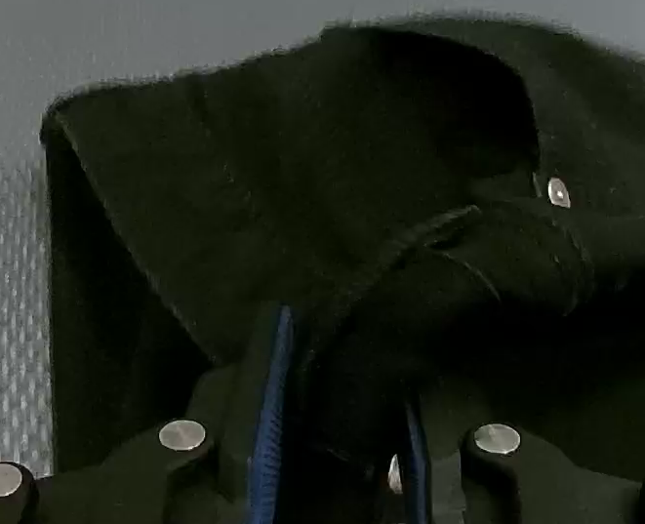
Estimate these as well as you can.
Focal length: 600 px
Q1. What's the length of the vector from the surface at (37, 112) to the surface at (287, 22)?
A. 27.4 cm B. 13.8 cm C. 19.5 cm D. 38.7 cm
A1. B. 13.8 cm

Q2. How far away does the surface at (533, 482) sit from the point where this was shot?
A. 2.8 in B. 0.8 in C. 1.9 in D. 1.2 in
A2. A. 2.8 in

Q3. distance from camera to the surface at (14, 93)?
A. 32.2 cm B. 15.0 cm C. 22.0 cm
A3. C. 22.0 cm

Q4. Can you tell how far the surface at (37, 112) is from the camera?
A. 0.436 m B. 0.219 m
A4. B. 0.219 m

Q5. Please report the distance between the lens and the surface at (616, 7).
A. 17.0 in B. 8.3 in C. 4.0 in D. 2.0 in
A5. A. 17.0 in

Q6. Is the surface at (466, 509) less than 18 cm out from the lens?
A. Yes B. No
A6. A. Yes

